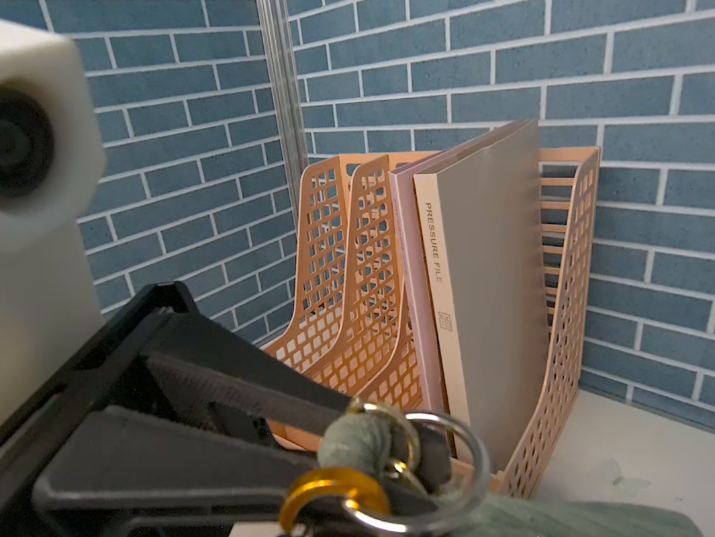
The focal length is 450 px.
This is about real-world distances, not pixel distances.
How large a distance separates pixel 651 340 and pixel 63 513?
60.0 cm

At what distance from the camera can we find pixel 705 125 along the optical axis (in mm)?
444

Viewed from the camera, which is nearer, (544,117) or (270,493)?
(270,493)

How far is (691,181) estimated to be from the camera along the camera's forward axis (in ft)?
1.523

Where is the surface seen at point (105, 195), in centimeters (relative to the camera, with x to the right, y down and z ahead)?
(-34.7, -9.2, 61.0)

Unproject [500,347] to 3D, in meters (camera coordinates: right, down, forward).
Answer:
(0.124, 0.065, 0.400)

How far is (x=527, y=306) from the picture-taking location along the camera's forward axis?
1.523 ft

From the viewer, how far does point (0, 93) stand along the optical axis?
0.071 metres

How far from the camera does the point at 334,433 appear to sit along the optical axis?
0.320 ft

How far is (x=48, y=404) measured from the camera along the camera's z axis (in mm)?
106

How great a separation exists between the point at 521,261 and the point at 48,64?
0.429 metres

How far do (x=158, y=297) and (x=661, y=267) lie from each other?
533 millimetres

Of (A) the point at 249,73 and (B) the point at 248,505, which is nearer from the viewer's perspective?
(B) the point at 248,505

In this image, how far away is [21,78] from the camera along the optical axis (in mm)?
72

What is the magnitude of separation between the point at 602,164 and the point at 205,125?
0.544 meters

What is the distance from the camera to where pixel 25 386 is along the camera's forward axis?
10.7 centimetres

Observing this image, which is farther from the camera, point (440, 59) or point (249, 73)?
point (249, 73)

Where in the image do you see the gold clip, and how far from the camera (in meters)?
(327, 492), 0.088 meters
